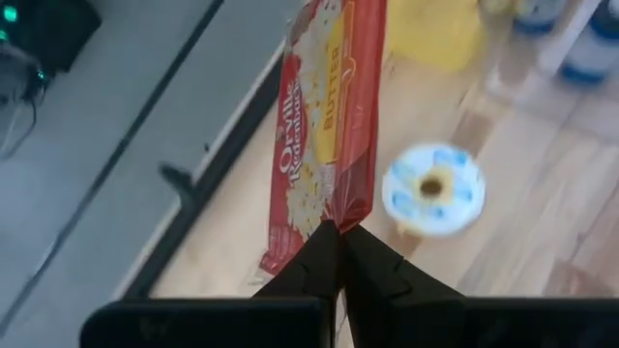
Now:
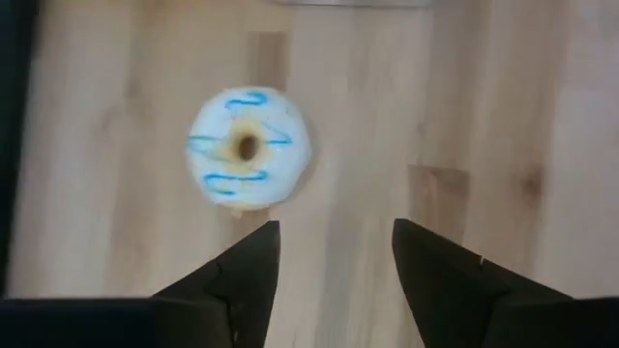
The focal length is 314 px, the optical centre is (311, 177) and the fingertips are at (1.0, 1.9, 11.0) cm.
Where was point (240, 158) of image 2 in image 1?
[424, 192]
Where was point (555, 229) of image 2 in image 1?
out of view
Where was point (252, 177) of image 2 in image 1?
[429, 212]
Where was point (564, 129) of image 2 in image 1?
out of view
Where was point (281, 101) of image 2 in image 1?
[475, 169]
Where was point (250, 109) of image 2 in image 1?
[451, 163]
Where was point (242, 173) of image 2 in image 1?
[422, 205]
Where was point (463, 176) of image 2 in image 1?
[607, 292]
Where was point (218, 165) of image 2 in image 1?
[406, 191]
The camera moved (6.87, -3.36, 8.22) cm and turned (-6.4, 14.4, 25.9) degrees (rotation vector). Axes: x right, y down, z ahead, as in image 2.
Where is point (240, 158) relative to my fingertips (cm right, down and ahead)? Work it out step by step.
Match in image 1: (424, 192)
Lens distortion: small
Corrected for the turn = (424, 192) rotated by (6.4, -14.4, -25.9) degrees = (331, 127)
Disparity in x = 331 − 240 = 91 px
Pixels from centre = 331 − 311 = 20 px
Depth = (focal length × move right − pixels from centre × move ahead) / disparity = (314 × 6.87 − 20 × 8.22) / 91 = (2157.18 − 164.4) / 91 = 1992.78 / 91 = 21.9 cm
Right of the camera = (x − centre x) × depth / focal length = (240 − 311) × 21.9 / 314 = -5.0 cm
Down from the camera = (y − centre y) × depth / focal length = (158 − 177) × 21.9 / 314 = -1.3 cm
Offset = (right, down, depth) − fingertips = (-5.0, -1.3, 21.9) − (1.0, 1.9, 11.0) = (-6.0, -3.2, 10.9) cm
Between the fingers? no
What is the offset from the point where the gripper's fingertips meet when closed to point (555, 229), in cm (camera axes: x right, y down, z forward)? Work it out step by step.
Match in image 1: out of view, so can't triangulate
Estimated depth ≈ 19.7 cm
Right of the camera ≈ 15.5 cm
Down from the camera ≈ 3.3 cm
Offset = (right, down, depth) − fingertips = (15.5, 3.3, 19.7) − (1.0, 1.9, 11.0) = (14.5, 1.4, 8.7) cm
Between the fingers? no
